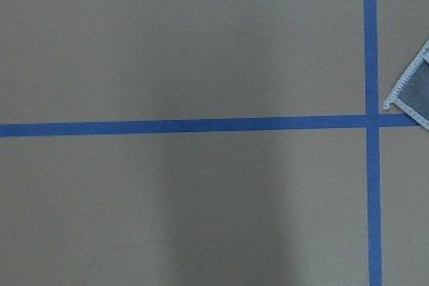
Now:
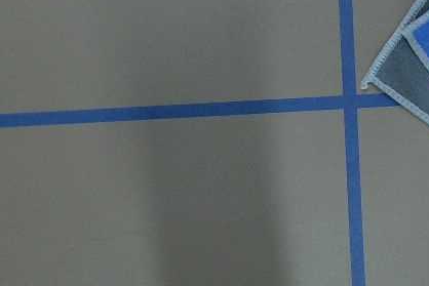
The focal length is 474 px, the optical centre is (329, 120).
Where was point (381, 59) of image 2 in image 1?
[403, 82]
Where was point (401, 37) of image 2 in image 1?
[423, 61]
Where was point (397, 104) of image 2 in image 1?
[418, 124]
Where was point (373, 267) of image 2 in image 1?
[390, 280]
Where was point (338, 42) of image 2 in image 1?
[362, 64]
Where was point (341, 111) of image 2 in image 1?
[363, 129]
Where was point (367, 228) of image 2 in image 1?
[386, 242]
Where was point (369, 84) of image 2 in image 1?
[391, 105]
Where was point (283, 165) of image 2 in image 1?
[307, 179]
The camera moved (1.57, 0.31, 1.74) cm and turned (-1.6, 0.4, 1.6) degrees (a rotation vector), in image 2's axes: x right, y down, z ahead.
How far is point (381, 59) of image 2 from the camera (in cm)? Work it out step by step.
Match in image 1: (403, 82)
Lens distortion: small
Corrected for the turn = (403, 82) rotated by (1.6, -0.4, -1.6) degrees = (399, 67)
Parallax in x = 399 - 381 = 18 px
Pixels from centre = 399 - 329 = 70 px
Depth = (focal length × move right - pixels from centre × move ahead) / parallax = (474 × 1.57 - 70 × 1.74) / 18 = (744.18 - 121.8) / 18 = 622.38 / 18 = 34.6 cm
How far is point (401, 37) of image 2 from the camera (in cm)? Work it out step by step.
Match in image 1: (423, 61)
Lens distortion: small
Corrected for the turn = (423, 61) rotated by (1.6, -0.4, -1.6) degrees = (418, 45)
Parallax in x = 418 - 401 = 17 px
Pixels from centre = 418 - 329 = 89 px
Depth = (focal length × move right - pixels from centre × move ahead) / parallax = (474 × 1.57 - 89 × 1.74) / 17 = (744.18 - 154.86) / 17 = 589.32 / 17 = 34.7 cm
